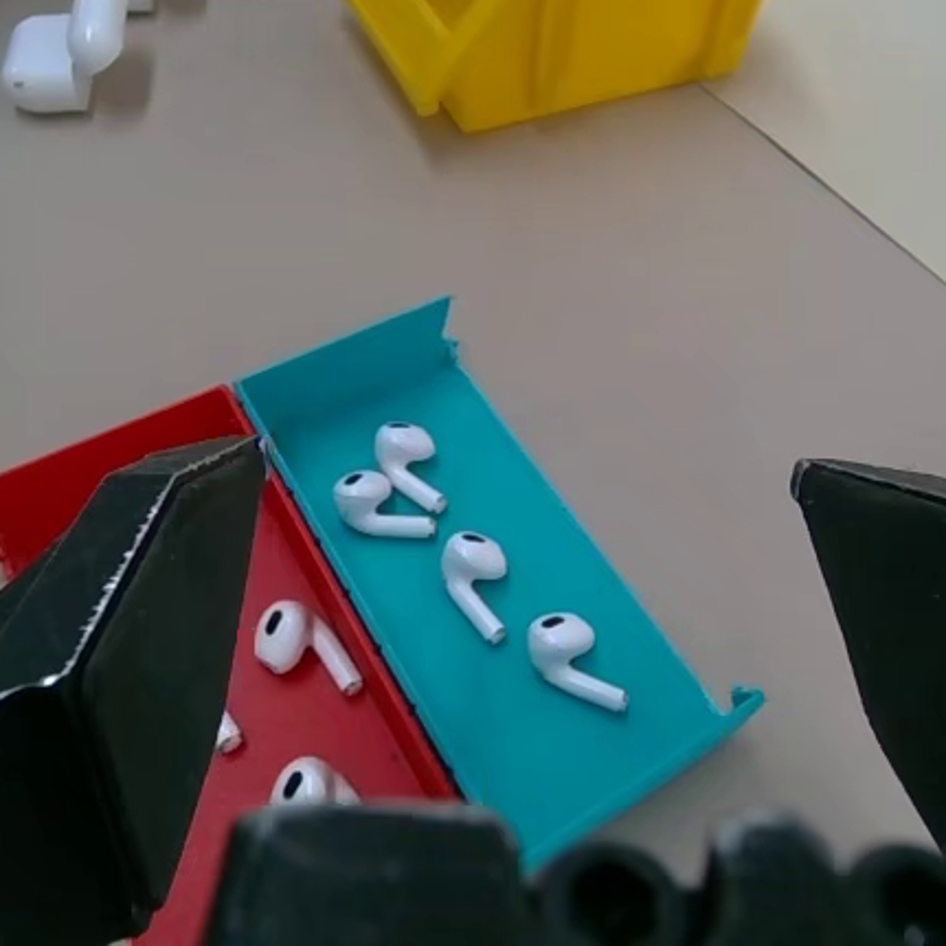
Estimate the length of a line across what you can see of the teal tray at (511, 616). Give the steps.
Actual span ≈ 15.2 cm
Endpoints: (304, 356), (651, 792)
Span in the image = √((651 - 304)² + (792 - 356)²) = 557 px
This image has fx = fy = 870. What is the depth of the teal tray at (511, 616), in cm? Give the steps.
Distance = focal length · actual span / span in the image = 870 · 15.2 / 557 = 23.7 cm
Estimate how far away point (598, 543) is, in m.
0.254
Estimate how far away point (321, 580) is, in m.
0.225
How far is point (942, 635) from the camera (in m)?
0.074
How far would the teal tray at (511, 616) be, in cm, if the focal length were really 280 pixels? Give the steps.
Distance = focal length · actual span / span in the image = 280 · 15.2 / 557 = 7.6 cm
